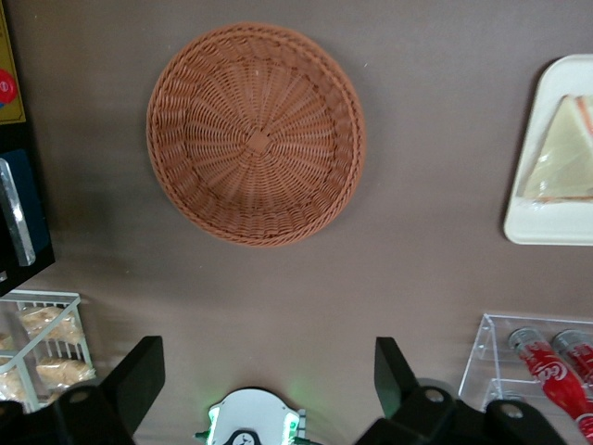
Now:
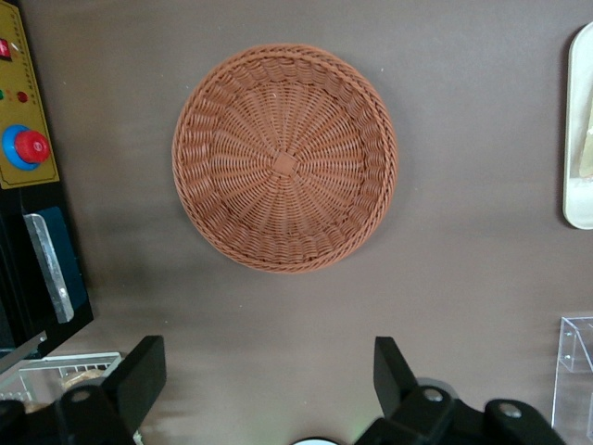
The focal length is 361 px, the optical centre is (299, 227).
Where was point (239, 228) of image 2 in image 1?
[207, 196]
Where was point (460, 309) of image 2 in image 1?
[399, 296]
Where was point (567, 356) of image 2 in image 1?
[481, 346]
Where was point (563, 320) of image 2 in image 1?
[484, 316]
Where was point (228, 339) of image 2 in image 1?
[185, 295]
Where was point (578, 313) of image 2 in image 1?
[498, 312]
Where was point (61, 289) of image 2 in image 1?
[24, 234]
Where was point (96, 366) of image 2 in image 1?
[55, 304]
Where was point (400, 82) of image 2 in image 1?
[381, 81]
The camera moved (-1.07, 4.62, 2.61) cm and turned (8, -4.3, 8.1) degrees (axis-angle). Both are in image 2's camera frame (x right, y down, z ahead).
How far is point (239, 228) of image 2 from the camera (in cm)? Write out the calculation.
Same point in image 1: (207, 196)
Lens distortion: small
Corrected for the turn = (207, 196) rotated by (-8, 4.3, -8.1) degrees = (235, 258)
Shift in y = 258 − 228 = 30 px
Pixels from centre = 258 − 227 = 31 px
Depth = (focal length × move down − pixels from centre × move ahead) / shift = (361 × 4.62 − 31 × 2.61) / 30 = (1667.82 − 80.91) / 30 = 1586.91 / 30 = 52.9 cm
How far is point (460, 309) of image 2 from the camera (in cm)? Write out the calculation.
Same point in image 1: (399, 296)
Lens distortion: small
Corrected for the turn = (399, 296) rotated by (-8, 4.3, -8.1) degrees = (446, 334)
Shift in y = 334 − 309 = 25 px
Pixels from centre = 334 − 227 = 107 px
Depth = (focal length × move down − pixels from centre × move ahead) / shift = (361 × 4.62 − 107 × 2.61) / 25 = (1667.82 − 279.27) / 25 = 1388.55 / 25 = 55.5 cm
